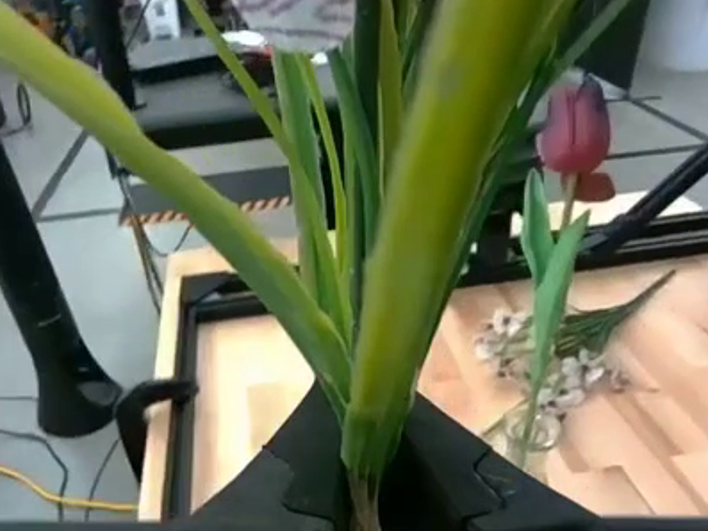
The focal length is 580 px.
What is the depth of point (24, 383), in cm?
187.2
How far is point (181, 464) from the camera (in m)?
0.510
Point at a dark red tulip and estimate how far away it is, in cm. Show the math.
Location: (575, 139)
Edge pixels: (574, 88), (574, 173)
Apparent size = 173 − 88 = 85 px
True size ≈ 4.2 cm
Depth = focal length × true size / apparent size = 580 × 4.2 / 85 = 28.7 cm
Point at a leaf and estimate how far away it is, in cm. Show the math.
Location: (535, 220)
Edge pixels: (527, 178), (543, 277)
Apparent size = √((543 − 527)² + (277 − 178)²) = 100 px
True size ≈ 6.1 cm
Depth = focal length × true size / apparent size = 580 × 6.1 / 100 = 35.4 cm
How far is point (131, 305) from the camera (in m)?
2.205
